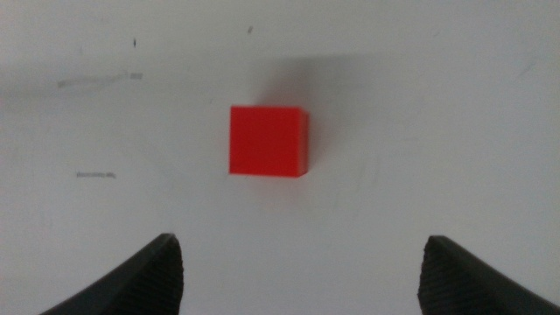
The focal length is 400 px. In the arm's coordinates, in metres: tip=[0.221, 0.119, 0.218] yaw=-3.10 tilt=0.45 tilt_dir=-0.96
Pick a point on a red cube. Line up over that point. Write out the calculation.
Red cube: pixel (269, 128)
Where the gripper would land: (352, 203)
Error right in the image ≈ -0.050 m
Error up in the image ≈ 0.054 m
Image right, in the arm's axes = (cos(yaw), sin(yaw)) = (cos(-3.10), sin(-3.10)) = (-0.999, -0.042)
Image up, in the arm's axes = (-sin(yaw), cos(yaw)) = (0.042, -0.999)
Move = error right × image right + error up × image up = -0.050 × (-0.999, -0.042) + 0.054 × (0.042, -0.999) = (0.052, -0.052) m
New position = tip + move = (0.221, 0.119) + (0.052, -0.052) = (0.273, 0.067) m
Distance to move = √(0.052² + (-0.052)²) = 0.074 m
Lined up to begin with (within 0.02 m)? 0.074 ≥ 0.02, so no
